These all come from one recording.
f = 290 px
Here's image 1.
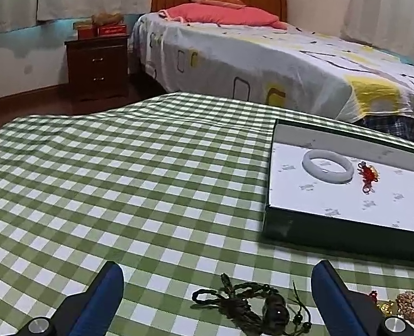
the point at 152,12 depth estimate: 214 cm
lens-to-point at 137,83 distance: 232 cm
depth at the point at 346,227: 22 cm
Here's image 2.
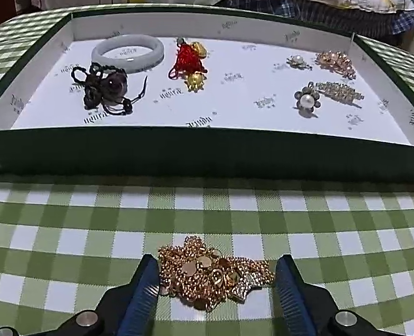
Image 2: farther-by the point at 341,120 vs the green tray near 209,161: 6 cm
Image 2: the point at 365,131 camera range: 21 cm
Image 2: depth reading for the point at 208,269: 12 cm
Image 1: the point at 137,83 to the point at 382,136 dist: 211 cm
